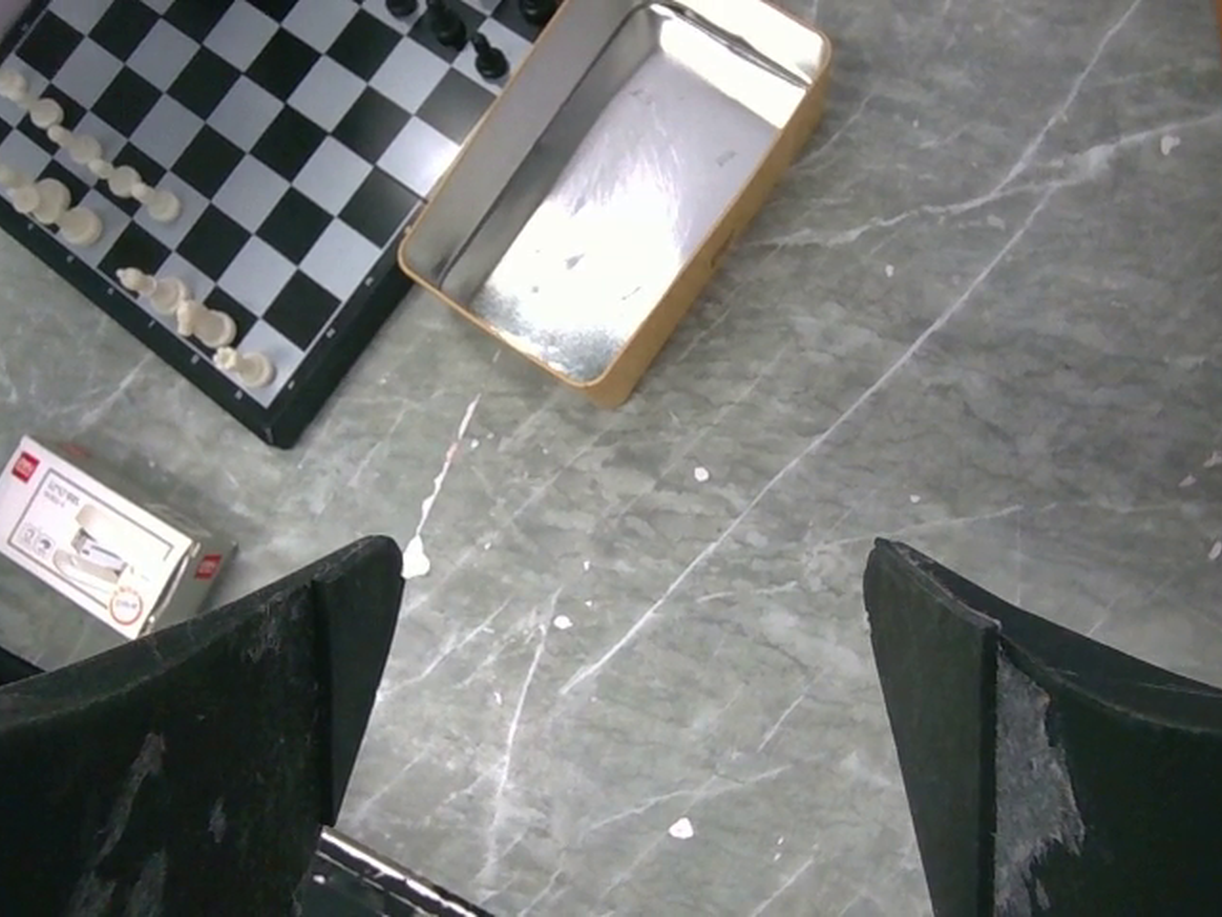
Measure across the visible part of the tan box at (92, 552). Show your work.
Real span ≈ 5.7 cm
Edges: (66, 595), (133, 488)
Span in the image = √((133 - 66)² + (595 - 488)²) = 126 px
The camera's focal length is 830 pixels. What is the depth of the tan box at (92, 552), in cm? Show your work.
Distance = focal length · real span / span in the image = 830 · 5.7 / 126 = 37.5 cm
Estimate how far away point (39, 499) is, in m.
0.393
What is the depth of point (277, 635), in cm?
10.3
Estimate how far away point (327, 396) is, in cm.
41.7
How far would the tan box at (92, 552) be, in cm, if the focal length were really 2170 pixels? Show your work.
Distance = focal length · real span / span in the image = 2170 · 5.7 / 126 = 98.2 cm
